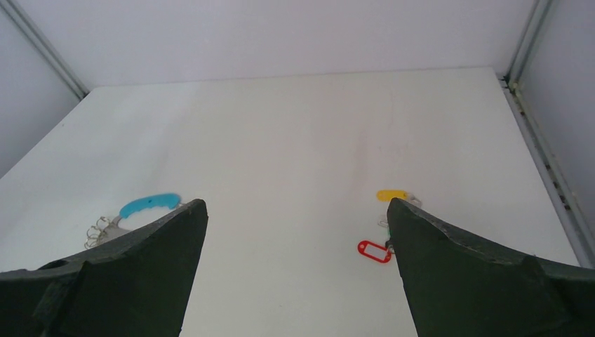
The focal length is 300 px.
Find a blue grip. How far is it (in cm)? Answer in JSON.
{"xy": [168, 200], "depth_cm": 55.7}
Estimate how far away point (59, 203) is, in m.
0.600
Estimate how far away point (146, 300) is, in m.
0.089
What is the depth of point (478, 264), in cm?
7.5
